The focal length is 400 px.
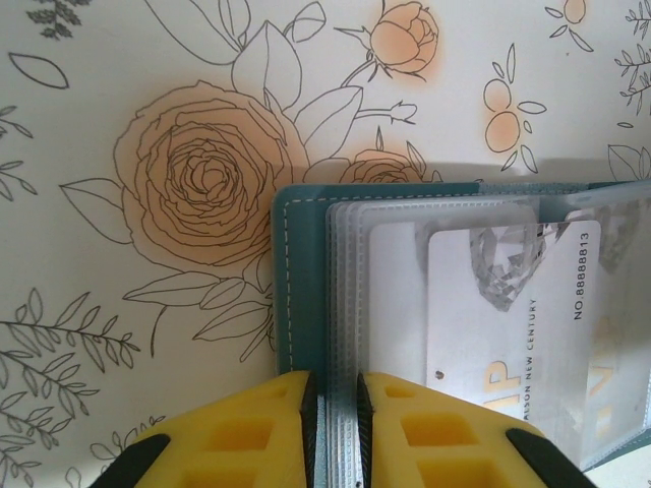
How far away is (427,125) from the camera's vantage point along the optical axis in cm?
10.3

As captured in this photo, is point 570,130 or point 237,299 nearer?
point 237,299

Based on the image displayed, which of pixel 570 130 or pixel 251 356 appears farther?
pixel 570 130

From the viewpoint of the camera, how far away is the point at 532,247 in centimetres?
10.3

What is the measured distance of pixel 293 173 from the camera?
92 millimetres

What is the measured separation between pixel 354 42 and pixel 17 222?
3.13 inches

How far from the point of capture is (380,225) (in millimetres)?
87

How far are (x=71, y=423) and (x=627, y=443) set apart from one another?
18.5 cm

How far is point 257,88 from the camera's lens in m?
0.086

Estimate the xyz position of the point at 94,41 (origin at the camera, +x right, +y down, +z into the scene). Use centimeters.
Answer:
(-4.4, -3.8, 7.3)

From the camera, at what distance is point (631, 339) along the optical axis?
0.130m

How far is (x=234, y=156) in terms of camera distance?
0.086 m

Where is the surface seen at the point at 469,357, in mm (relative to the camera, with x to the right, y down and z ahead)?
(36, 29, 101)

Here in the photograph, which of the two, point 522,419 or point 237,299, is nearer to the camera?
point 237,299

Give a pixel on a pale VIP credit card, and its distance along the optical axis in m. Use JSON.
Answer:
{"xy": [509, 314], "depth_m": 0.104}

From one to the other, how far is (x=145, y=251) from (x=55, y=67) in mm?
38

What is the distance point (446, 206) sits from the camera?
9.3cm

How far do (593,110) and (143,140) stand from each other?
13.0 cm

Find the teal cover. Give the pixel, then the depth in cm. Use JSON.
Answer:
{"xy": [303, 285], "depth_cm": 9.0}
